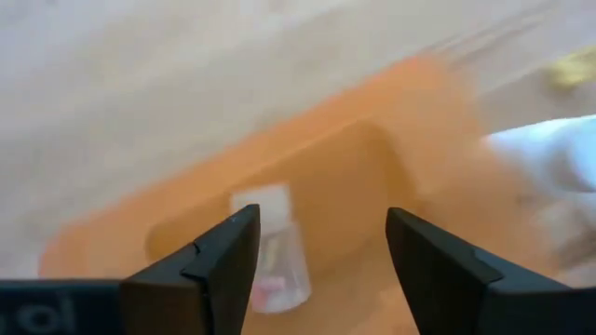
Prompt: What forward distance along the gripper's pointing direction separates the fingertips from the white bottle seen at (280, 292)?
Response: 0.031 meters

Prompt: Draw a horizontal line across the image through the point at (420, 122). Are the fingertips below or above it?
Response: below

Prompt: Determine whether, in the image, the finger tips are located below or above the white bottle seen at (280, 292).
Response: above

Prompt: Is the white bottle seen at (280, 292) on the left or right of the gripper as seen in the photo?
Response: left

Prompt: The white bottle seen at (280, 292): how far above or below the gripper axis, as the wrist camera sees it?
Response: 0.060 meters down

